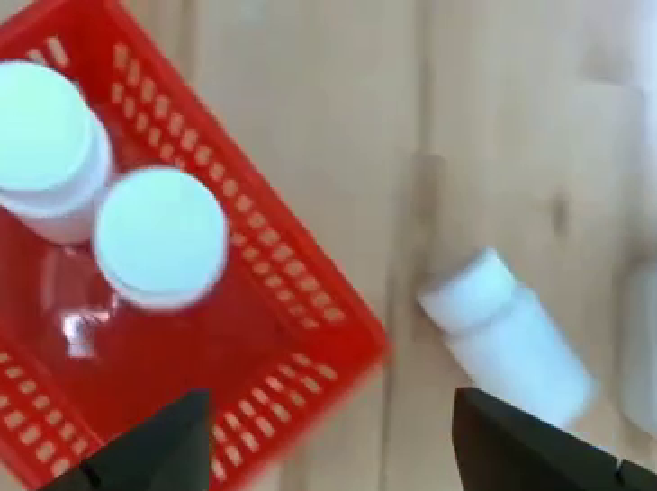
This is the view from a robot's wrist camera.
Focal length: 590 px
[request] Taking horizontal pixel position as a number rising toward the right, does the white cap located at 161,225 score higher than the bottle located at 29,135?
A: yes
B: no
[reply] A: yes
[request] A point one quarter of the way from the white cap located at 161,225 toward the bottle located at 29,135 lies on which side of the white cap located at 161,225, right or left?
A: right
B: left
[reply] B: left
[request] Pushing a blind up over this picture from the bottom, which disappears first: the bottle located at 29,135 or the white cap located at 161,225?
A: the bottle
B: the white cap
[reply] B: the white cap
